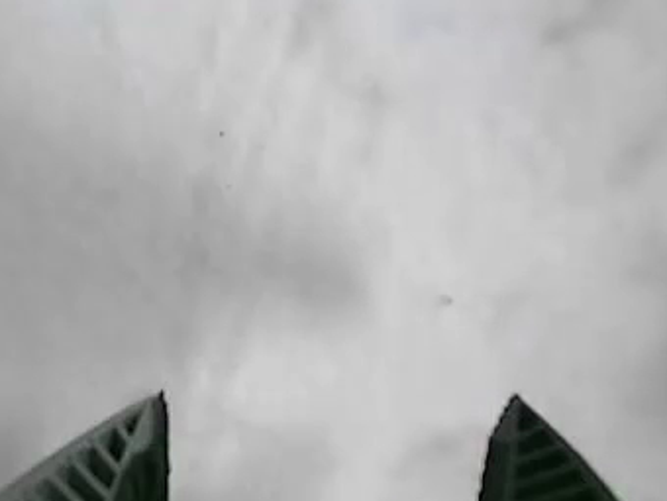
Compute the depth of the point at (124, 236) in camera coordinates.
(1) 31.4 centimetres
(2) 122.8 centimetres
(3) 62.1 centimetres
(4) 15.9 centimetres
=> (4) 15.9 centimetres
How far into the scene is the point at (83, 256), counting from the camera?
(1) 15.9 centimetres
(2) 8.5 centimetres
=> (1) 15.9 centimetres
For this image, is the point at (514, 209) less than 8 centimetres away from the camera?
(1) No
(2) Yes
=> (1) No
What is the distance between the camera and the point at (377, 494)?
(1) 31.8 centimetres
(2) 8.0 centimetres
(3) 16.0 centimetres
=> (3) 16.0 centimetres
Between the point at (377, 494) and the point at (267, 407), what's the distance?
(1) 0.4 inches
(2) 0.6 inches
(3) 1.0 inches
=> (3) 1.0 inches
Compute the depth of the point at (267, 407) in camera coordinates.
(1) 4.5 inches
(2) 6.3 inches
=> (2) 6.3 inches
